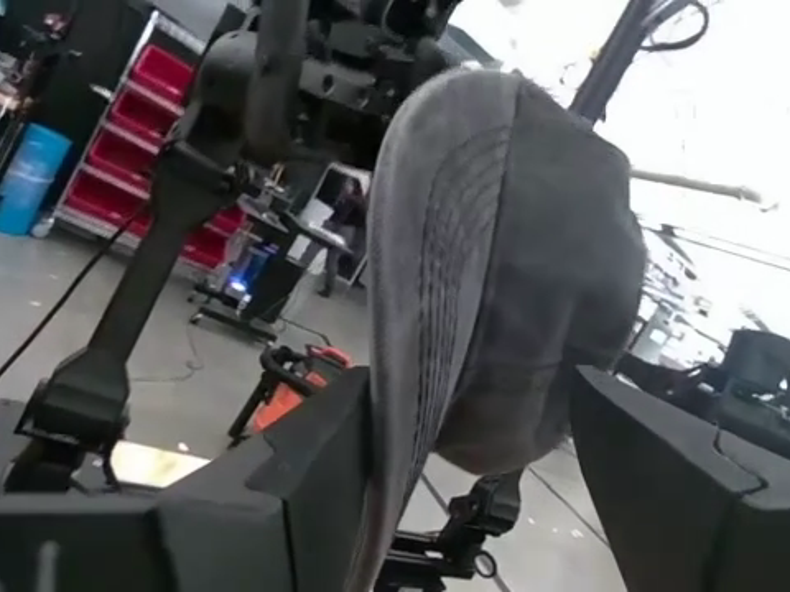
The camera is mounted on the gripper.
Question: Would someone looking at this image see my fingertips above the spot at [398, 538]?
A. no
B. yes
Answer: B

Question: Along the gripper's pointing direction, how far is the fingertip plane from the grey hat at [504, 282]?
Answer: 0.012 m.

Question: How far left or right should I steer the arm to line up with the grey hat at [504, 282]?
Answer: 0.007 m right.

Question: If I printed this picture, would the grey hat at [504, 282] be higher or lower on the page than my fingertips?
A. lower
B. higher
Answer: B

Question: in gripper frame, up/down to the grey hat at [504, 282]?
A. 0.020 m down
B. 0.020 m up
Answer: B

